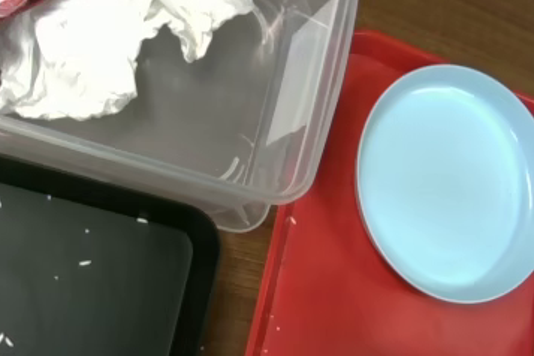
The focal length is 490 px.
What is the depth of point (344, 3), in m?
0.263
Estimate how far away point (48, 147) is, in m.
0.226
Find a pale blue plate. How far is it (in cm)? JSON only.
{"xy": [456, 184], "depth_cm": 39.0}
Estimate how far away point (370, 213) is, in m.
0.364
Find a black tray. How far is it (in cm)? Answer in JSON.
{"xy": [100, 325], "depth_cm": 30.2}
